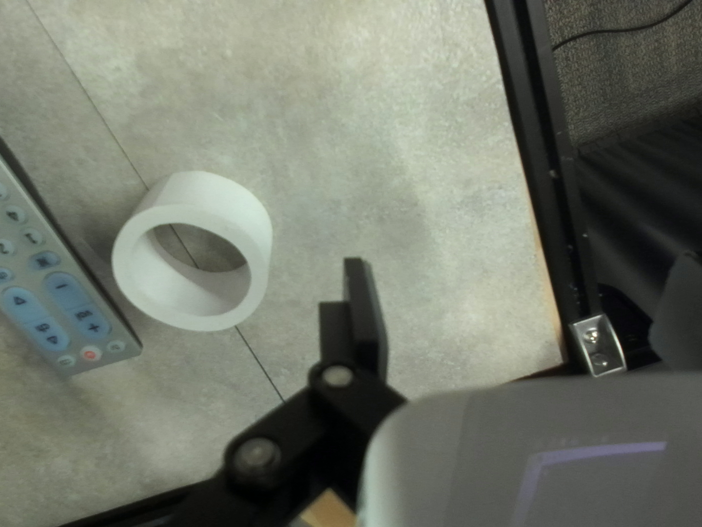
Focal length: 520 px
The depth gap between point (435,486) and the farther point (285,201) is 180 millimetres.
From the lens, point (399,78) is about 229 millimetres away.
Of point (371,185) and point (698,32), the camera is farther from point (698,32).
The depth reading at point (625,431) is 79 millimetres.
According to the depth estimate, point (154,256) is 242 millimetres from the camera.
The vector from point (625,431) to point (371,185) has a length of 186 millimetres.
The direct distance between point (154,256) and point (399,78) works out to 137 millimetres.
